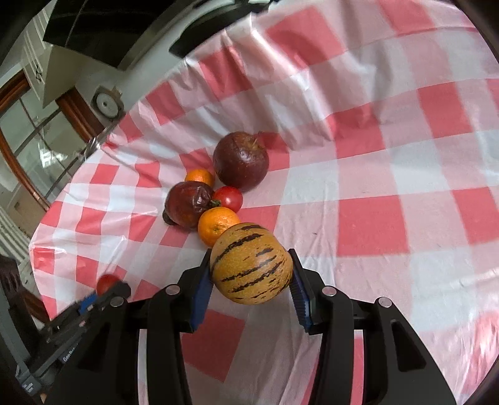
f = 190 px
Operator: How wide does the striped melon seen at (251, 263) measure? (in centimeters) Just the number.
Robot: 4.0
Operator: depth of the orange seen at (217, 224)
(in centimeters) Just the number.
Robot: 15.7
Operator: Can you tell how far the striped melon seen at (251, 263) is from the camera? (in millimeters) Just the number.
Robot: 85
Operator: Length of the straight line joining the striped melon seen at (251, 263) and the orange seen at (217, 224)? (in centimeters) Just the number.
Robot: 7.8
